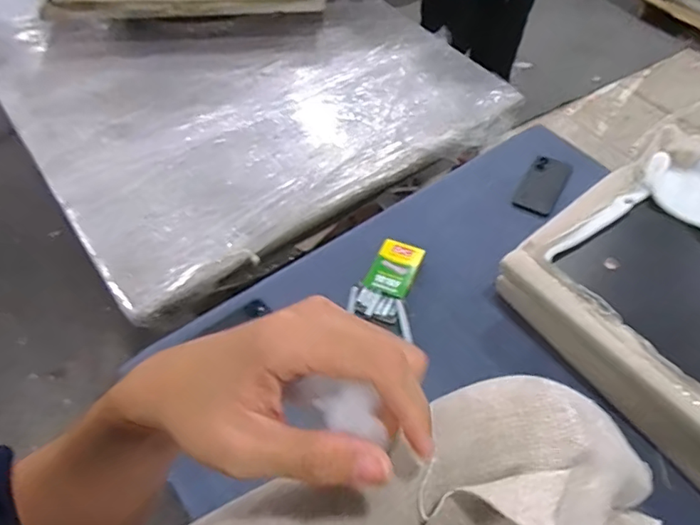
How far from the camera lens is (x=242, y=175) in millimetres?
1121

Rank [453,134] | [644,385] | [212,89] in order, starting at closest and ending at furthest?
[644,385] < [453,134] < [212,89]

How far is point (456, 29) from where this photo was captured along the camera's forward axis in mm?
1601

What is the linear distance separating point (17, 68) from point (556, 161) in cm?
137.2

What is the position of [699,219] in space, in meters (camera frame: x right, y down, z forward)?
(0.557, -0.068, 0.782)

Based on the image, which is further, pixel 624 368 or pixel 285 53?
pixel 285 53

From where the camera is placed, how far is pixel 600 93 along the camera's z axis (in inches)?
93.32

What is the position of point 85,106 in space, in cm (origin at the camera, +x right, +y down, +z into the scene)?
(-61.9, -36.8, 129.5)

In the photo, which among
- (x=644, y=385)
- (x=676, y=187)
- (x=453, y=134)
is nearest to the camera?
(x=644, y=385)

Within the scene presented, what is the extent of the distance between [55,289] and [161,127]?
1.13 meters

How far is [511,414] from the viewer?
227 millimetres

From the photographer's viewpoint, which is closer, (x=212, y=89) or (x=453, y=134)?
(x=453, y=134)

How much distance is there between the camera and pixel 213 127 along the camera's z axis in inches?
47.90

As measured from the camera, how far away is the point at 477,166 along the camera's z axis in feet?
3.54

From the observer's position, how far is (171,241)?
1053 millimetres

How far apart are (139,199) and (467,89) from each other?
0.79m

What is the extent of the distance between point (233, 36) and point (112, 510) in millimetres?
1323

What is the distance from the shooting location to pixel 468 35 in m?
1.62

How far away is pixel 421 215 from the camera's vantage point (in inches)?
39.84

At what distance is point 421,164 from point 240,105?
0.45 m

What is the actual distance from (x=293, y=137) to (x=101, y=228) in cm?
44.0

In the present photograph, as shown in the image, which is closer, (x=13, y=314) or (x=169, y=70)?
(x=169, y=70)

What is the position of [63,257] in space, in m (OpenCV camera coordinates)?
(-1.086, -0.018, 2.094)
